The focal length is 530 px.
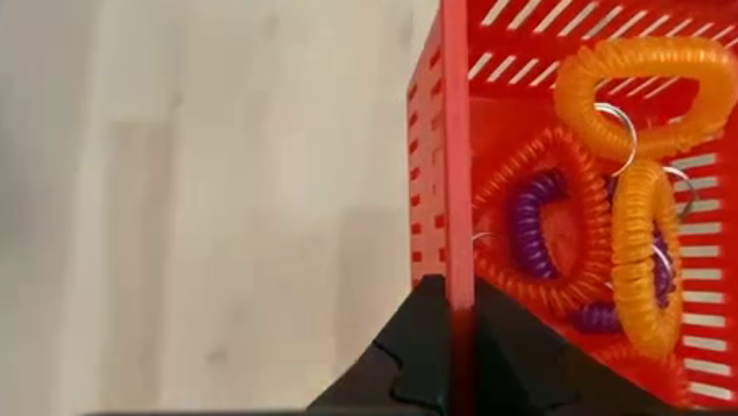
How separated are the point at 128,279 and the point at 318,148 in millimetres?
124

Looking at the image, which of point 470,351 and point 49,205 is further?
point 49,205

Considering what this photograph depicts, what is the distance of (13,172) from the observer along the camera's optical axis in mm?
278

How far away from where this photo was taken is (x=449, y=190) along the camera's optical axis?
9.3 centimetres

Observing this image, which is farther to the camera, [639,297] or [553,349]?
[639,297]

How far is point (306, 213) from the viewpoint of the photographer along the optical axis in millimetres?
311

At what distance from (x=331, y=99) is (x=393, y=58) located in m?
0.052

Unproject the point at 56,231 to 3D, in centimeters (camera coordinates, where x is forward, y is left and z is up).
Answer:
(27.8, 15.6, -1.2)

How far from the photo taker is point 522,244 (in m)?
0.150

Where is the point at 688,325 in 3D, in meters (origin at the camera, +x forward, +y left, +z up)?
(0.166, -0.105, -0.038)

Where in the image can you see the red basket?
[657, 164]

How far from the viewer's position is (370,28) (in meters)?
0.343

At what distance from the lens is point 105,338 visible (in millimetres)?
274

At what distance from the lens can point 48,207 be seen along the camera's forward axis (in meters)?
0.279

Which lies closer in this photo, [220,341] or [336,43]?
[220,341]

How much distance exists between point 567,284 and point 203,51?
251 millimetres

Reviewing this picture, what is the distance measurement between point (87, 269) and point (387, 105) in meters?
0.189

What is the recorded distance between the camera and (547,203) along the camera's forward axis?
0.153 m
